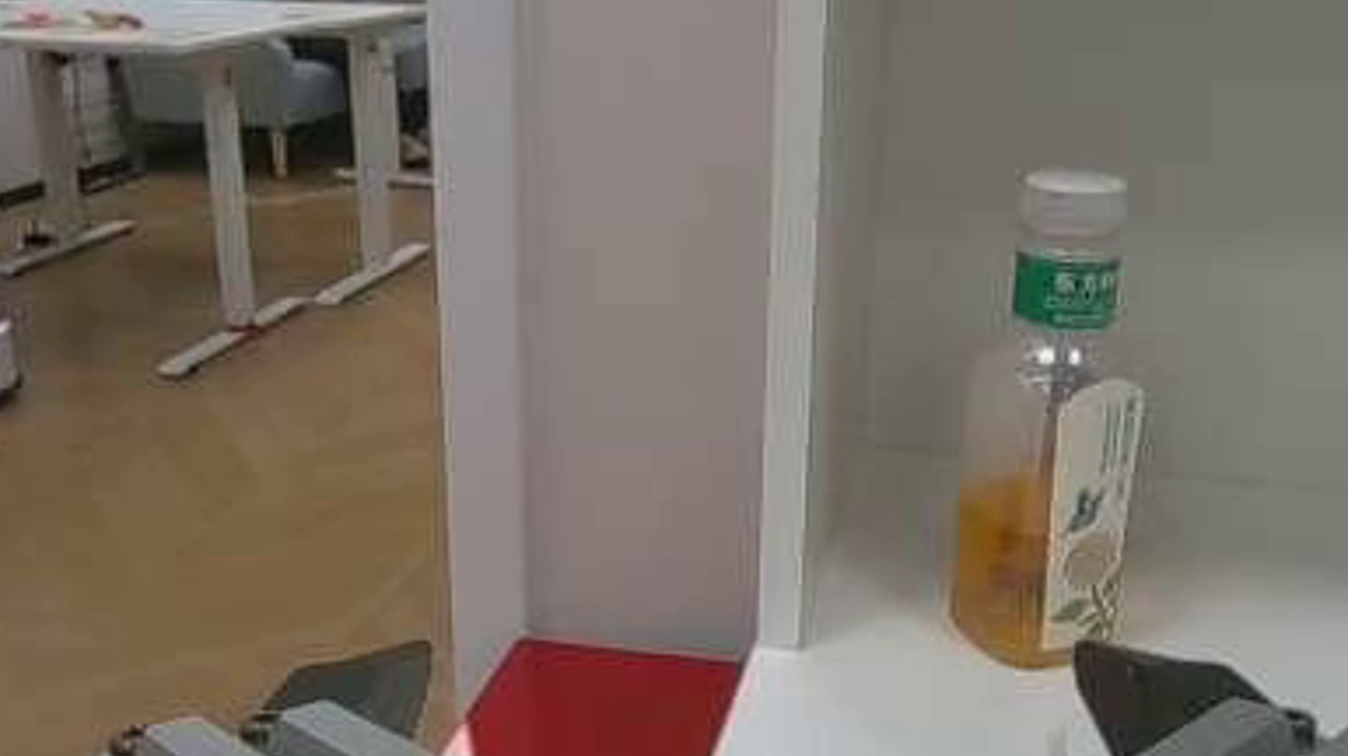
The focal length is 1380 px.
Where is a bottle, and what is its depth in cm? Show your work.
Pixel: (1048, 470)
Opposite edges: (1022, 667), (1084, 174)
Apparent size = √((1084 − 1022)² + (667 − 174)²) = 497 px
Actual size ≈ 20.4 cm
Distance from the camera = focal length × actual size ÷ apparent size = 1380 × 20.4 ÷ 497 = 56.6 cm
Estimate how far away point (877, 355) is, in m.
0.784
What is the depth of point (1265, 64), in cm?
68.9
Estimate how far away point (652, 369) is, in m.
0.826
